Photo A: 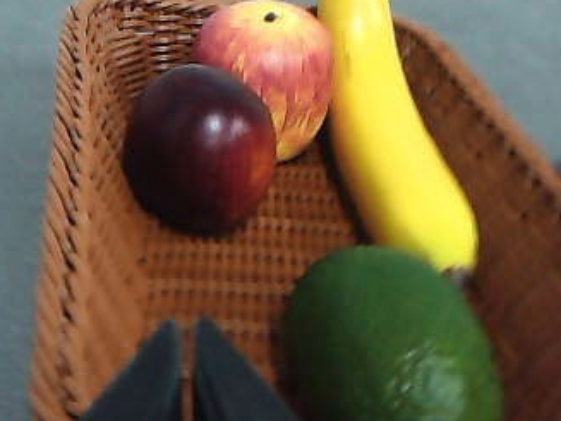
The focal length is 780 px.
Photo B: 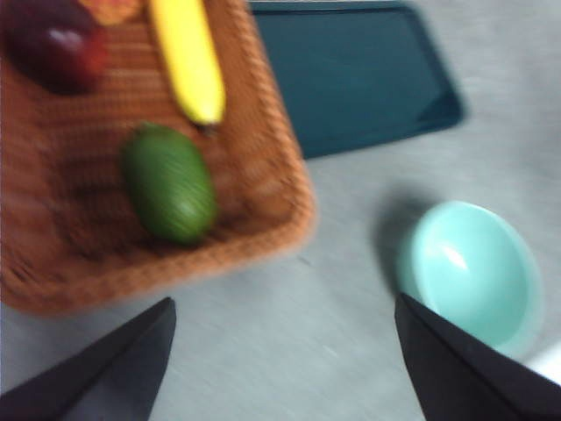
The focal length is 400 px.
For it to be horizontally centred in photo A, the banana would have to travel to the left.
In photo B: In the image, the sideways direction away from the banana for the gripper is right.
